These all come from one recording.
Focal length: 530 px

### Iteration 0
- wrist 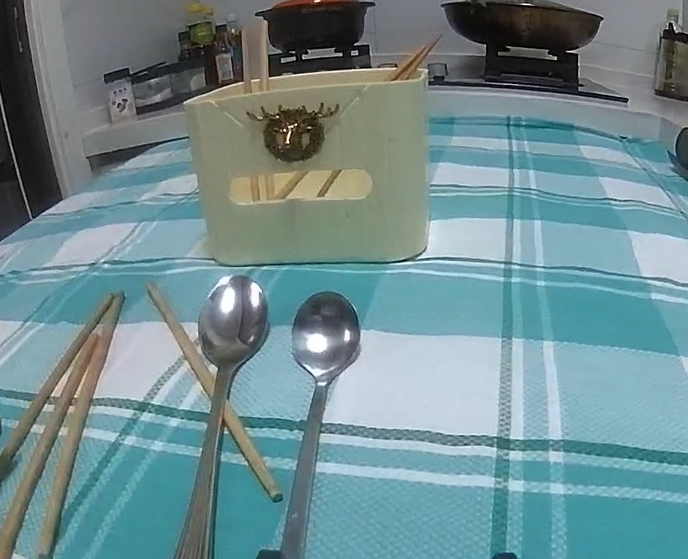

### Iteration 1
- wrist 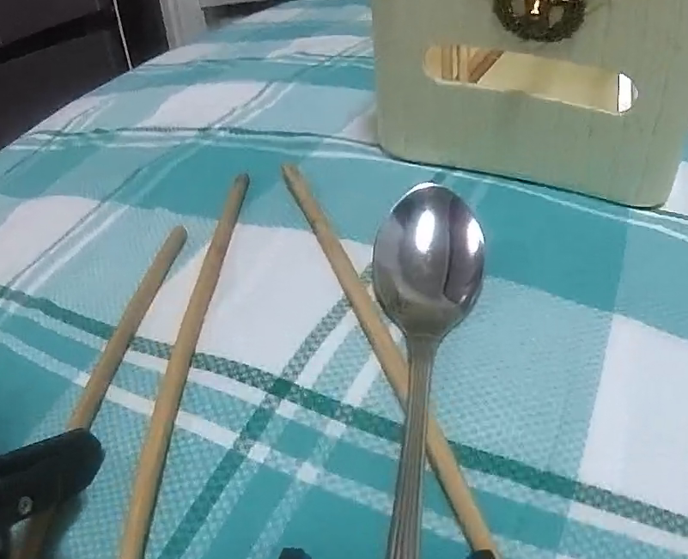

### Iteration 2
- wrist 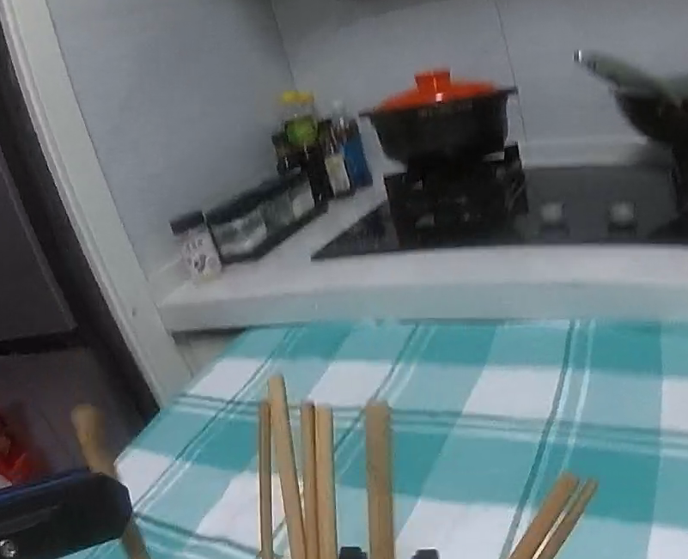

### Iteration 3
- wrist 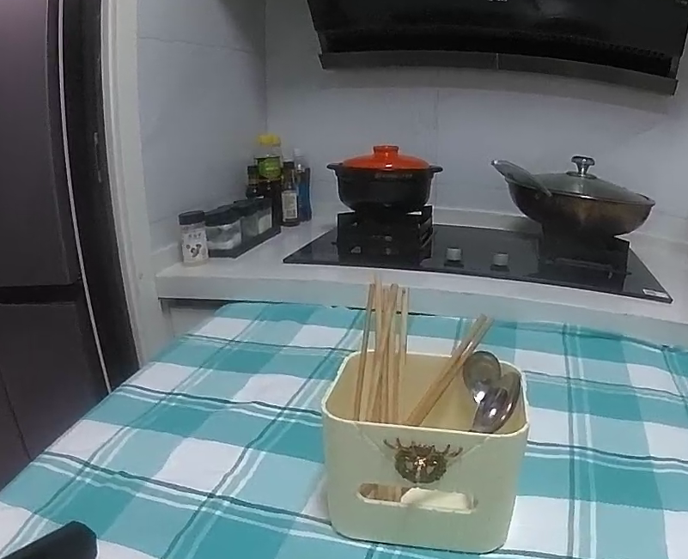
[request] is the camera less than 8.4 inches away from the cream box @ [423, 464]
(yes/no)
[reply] no
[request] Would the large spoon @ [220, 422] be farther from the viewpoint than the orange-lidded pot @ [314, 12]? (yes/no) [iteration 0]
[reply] no
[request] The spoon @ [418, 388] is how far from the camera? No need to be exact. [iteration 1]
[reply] roughly 6 inches
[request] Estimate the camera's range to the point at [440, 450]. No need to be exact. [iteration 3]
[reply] roughly 14 inches
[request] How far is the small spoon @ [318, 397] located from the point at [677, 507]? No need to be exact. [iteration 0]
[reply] roughly 6 inches
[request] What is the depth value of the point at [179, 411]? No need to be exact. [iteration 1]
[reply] roughly 6 inches
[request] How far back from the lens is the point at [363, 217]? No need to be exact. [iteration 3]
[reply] roughly 46 inches
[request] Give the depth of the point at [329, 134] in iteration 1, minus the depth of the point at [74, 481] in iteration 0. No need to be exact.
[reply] 4 inches
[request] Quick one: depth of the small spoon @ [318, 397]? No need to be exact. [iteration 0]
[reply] roughly 9 inches
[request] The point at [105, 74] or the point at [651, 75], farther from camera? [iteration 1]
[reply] the point at [105, 74]
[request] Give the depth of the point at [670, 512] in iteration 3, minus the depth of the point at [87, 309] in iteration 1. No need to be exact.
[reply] 8 inches
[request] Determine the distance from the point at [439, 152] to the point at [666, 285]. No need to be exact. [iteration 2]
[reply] roughly 16 inches
